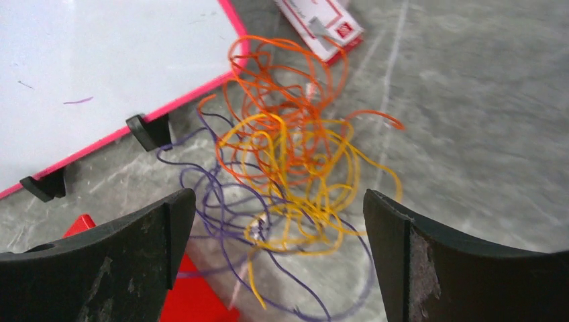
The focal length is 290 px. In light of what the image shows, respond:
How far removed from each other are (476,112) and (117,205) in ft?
1.08

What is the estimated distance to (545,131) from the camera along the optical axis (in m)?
0.19

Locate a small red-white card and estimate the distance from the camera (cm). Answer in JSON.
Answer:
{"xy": [319, 23], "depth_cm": 21.9}

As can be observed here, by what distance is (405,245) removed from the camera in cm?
9.4

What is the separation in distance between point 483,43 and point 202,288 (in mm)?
287

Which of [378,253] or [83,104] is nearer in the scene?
[378,253]

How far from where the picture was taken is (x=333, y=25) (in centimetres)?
21.6

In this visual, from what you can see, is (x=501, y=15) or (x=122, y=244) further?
(x=501, y=15)

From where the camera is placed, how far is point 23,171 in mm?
294

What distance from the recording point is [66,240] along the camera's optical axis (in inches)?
3.41

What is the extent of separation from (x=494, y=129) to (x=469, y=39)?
6.5 centimetres

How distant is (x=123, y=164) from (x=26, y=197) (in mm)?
154

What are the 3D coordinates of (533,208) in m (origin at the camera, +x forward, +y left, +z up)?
(0.188, -0.159, -0.032)

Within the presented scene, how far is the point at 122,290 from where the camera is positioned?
8.6 cm

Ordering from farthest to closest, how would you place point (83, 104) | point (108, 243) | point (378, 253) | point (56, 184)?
point (56, 184), point (83, 104), point (378, 253), point (108, 243)

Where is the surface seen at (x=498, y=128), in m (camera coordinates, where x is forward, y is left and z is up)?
(0.195, -0.141, 0.021)

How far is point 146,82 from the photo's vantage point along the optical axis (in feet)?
0.72

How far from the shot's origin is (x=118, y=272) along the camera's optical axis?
0.276ft
